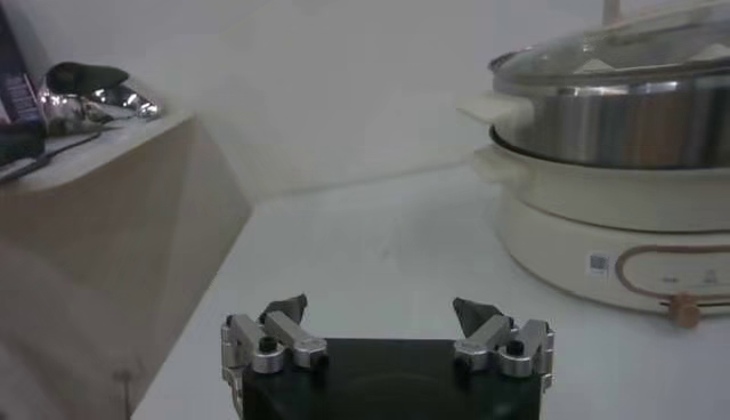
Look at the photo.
Query: What's the distance to the surface at (30, 281) from the camera position? A rough figure will do.
Result: approximately 0.87 m
Query: What's the distance to the surface at (254, 73) from the camera position? A rough figure will do.
Result: approximately 0.67 m
Query: What's the distance to the surface at (550, 139) from the camera position? A rough figure will do.
Result: approximately 0.32 m
